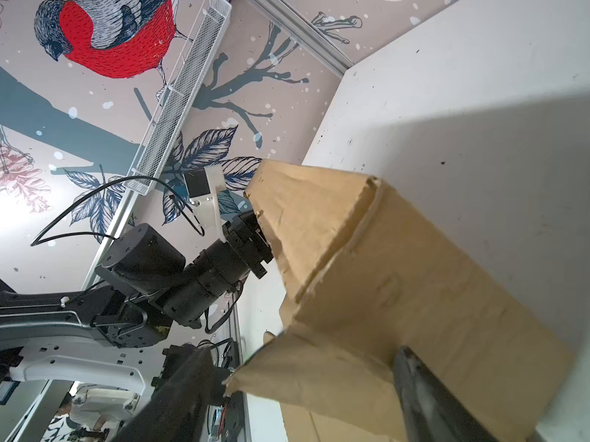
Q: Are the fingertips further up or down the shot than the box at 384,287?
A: Down
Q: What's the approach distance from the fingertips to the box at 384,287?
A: Around 0.7 cm
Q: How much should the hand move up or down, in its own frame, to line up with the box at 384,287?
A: 2.7 cm up
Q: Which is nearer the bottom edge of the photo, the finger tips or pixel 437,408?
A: Pixel 437,408
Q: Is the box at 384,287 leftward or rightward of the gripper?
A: Right
